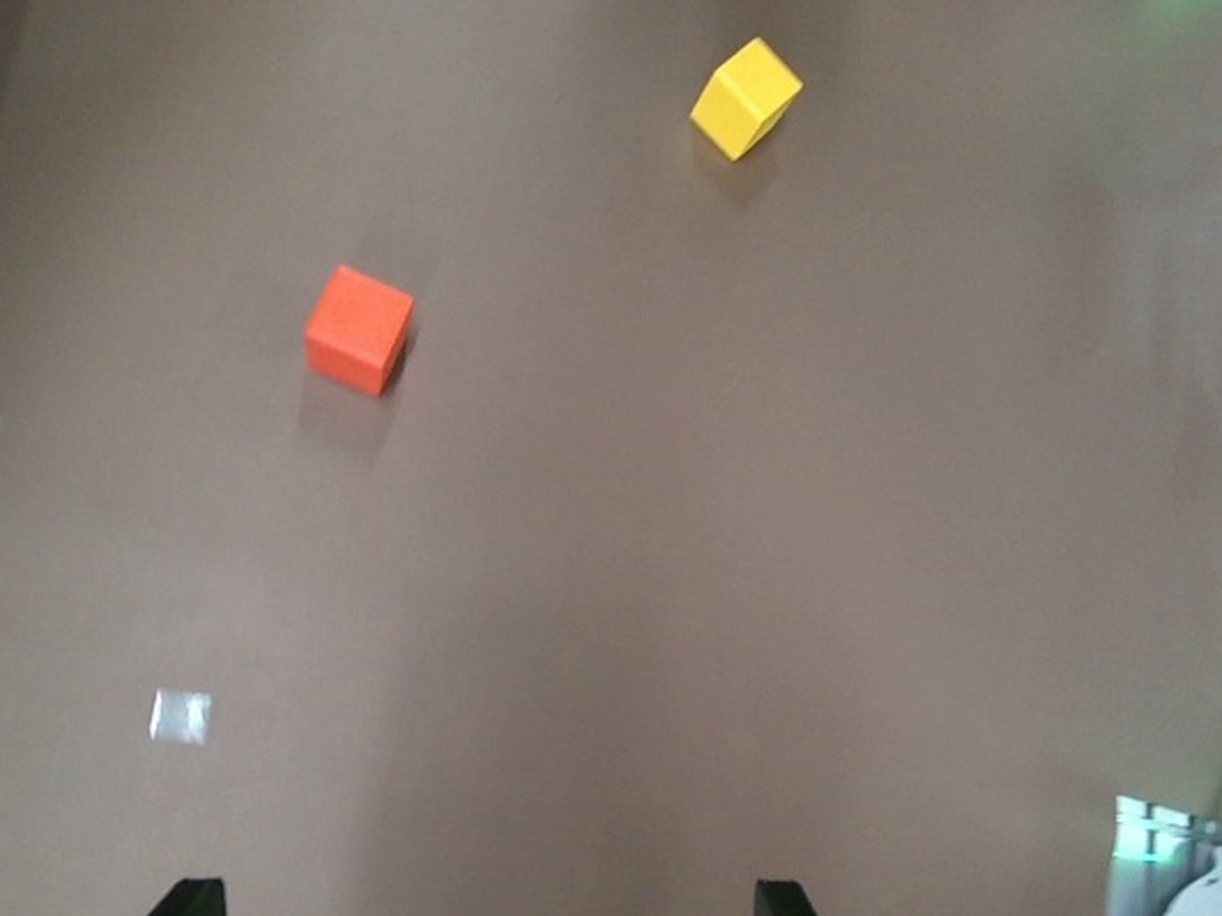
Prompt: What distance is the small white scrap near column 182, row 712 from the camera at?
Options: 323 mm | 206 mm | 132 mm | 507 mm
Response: 507 mm

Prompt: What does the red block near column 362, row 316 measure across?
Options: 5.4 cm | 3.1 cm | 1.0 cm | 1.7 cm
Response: 5.4 cm

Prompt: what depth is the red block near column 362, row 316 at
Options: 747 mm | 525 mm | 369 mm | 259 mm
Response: 525 mm

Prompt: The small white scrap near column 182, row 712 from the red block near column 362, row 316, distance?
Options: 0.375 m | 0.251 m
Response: 0.251 m

